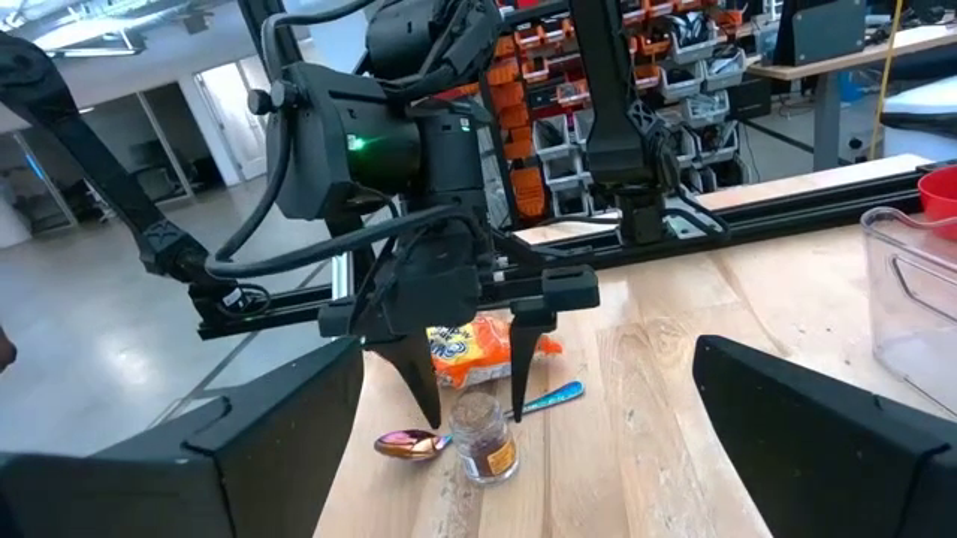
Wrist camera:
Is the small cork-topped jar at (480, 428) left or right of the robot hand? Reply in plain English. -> Aligning the TCP with the small cork-topped jar at (480, 428) requires a shift to the left.
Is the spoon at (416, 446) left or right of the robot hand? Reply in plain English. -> Aligning the TCP with the spoon at (416, 446) requires a shift to the left.
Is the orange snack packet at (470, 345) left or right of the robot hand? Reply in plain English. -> Aligning the TCP with the orange snack packet at (470, 345) requires a shift to the left.
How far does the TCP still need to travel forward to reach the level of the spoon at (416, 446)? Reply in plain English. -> The remaining forward travel before the fingers are even with the spoon at (416, 446) is 20.4 centimeters.
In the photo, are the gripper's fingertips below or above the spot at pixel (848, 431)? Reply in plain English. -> The gripper's fingertips appear above the spot at pixel (848, 431) in the photo.
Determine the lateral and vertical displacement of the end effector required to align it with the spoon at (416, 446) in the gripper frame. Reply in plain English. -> To center the spoon at (416, 446) on the tool axis, the gripper moves 6.0 centimeters to the left and 20.2 centimeters down.
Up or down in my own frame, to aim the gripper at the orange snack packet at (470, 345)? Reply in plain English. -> To aim directly at the orange snack packet at (470, 345), the end effector must shift, in its own frame, down.
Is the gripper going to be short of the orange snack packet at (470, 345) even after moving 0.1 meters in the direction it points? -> Yes.
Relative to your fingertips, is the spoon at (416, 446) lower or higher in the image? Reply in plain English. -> The spoon at (416, 446) is lower in the image.
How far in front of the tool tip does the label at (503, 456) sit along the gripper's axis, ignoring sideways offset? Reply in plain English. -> Ignoring sideways offset, the label at (503, 456) is ahead of the fingertips along the approach axis by 16.9 centimeters.
